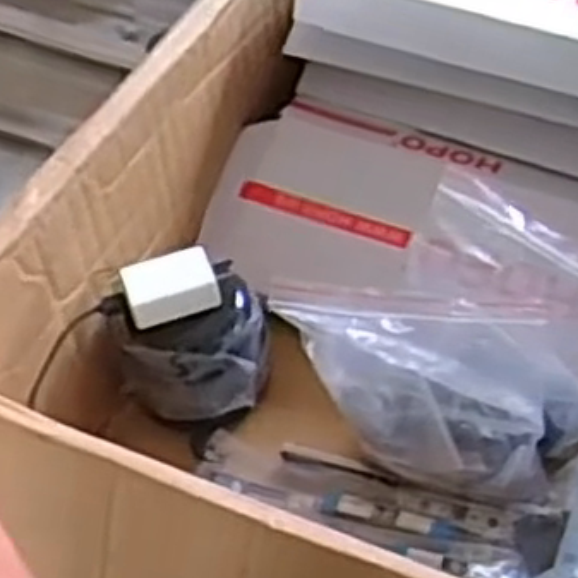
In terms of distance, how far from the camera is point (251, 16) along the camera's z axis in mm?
789

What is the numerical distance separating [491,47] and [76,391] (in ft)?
1.167

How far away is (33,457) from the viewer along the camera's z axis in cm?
51.7

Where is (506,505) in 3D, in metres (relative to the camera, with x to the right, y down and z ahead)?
(0.134, 0.133, 0.665)

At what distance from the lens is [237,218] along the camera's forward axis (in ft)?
2.663

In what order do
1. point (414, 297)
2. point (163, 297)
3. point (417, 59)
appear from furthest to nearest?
point (417, 59) > point (163, 297) > point (414, 297)

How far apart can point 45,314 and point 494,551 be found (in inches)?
11.73

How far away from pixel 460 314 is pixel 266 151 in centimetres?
28.4

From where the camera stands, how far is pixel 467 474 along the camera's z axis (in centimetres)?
63.4

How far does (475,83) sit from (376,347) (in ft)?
0.838

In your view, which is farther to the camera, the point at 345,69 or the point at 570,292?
the point at 345,69

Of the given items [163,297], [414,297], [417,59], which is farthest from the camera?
[417,59]

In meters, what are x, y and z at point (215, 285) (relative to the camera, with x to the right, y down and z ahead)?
(-0.044, -0.001, 0.687)

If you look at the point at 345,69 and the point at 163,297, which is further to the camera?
the point at 345,69

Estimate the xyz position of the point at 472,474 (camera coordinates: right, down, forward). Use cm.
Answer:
(10.6, 10.7, 62.7)

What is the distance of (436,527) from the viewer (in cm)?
64.1

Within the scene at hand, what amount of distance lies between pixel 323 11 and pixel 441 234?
27.1cm

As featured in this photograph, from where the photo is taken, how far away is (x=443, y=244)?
582 mm

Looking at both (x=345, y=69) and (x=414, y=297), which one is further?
(x=345, y=69)

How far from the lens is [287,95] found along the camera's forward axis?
0.851m

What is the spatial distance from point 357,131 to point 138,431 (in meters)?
0.265

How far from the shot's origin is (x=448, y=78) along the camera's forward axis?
0.778 m

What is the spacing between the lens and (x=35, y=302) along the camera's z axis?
64.9 centimetres
